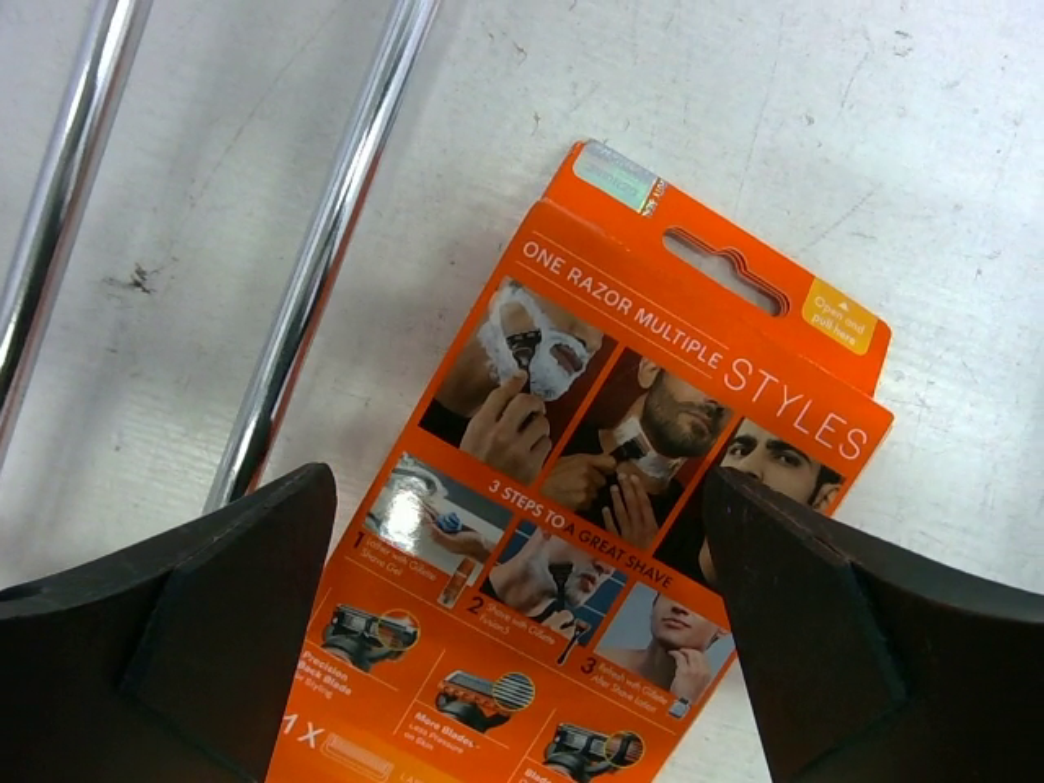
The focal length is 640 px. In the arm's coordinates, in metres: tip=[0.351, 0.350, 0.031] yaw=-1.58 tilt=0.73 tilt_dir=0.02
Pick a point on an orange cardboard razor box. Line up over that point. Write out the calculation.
Orange cardboard razor box: pixel (519, 623)
Spot straight below the gripper: (507, 457)
Offset right in the image ≈ 0.003 m
Offset up in the image ≈ -0.044 m
Image right, in the arm's axes = (cos(yaw), sin(yaw)) = (cos(-1.58), sin(-1.58)) = (-0.009, -1.000)
Image up, in the arm's axes = (-sin(yaw), cos(yaw)) = (1.000, -0.009)
Move = offset right * image right + offset up * image up = 0.003 * (-0.009, -1.000) + (-0.044) * (1.000, -0.009) = (-0.044, -0.003) m
Target = tip + move = (0.351, 0.350) + (-0.044, -0.003) = (0.307, 0.347) m
Distance to move = sqrt((-0.044)^2 + (-0.003)^2) = 0.044 m
Lined up already (within 0.02 m)? 0.044 >= 0.02, so no
